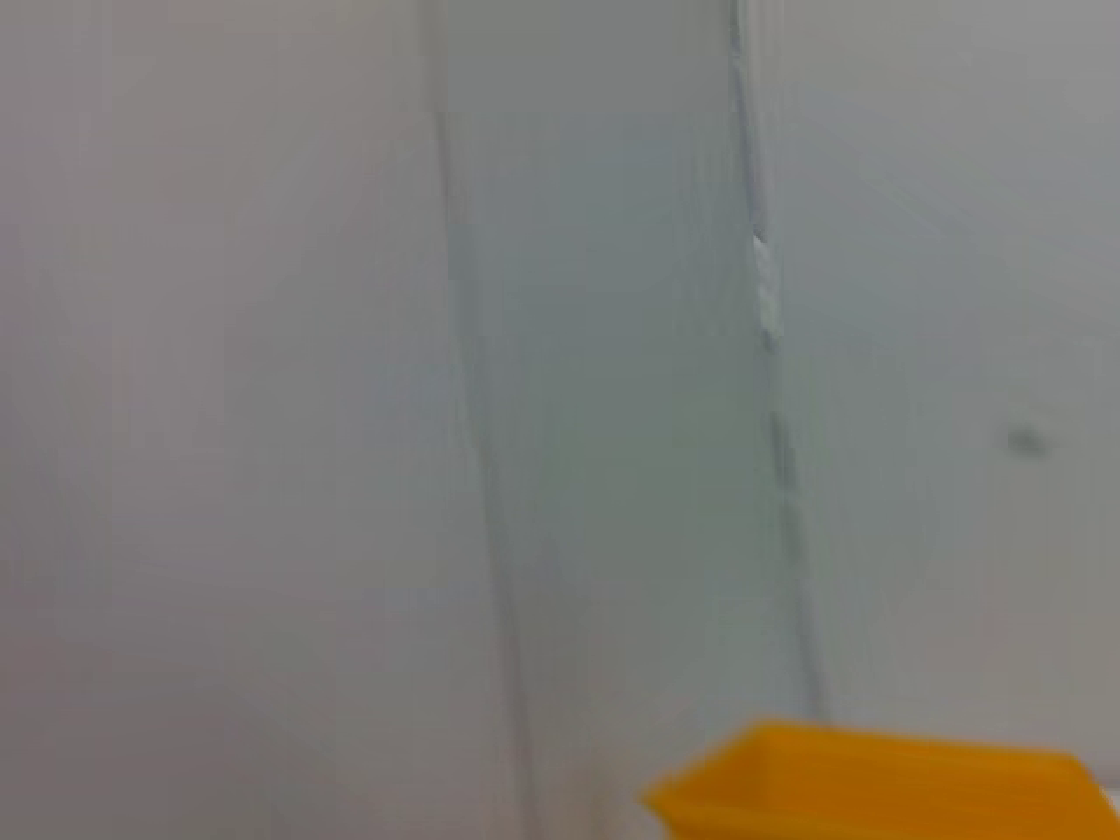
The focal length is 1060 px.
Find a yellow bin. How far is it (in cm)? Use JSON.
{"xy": [893, 790], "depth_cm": 61.0}
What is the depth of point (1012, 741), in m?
0.879
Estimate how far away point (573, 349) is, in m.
0.722
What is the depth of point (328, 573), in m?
0.539
